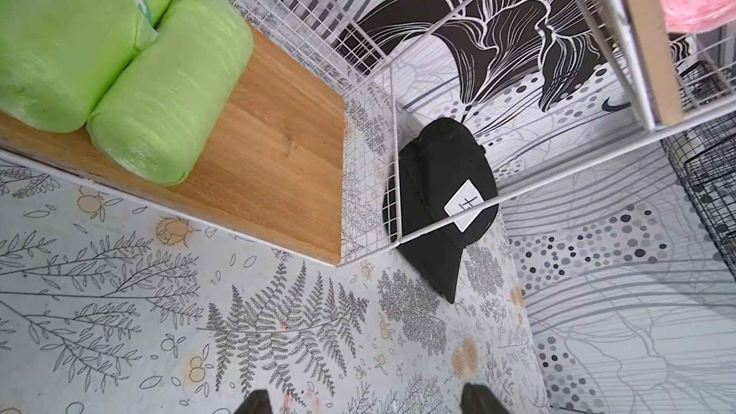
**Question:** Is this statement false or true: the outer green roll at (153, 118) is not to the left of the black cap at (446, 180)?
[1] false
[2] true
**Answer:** 1

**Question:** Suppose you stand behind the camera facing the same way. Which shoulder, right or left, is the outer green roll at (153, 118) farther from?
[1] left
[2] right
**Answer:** 2

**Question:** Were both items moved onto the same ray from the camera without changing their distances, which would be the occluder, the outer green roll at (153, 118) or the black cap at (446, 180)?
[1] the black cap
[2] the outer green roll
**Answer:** 2

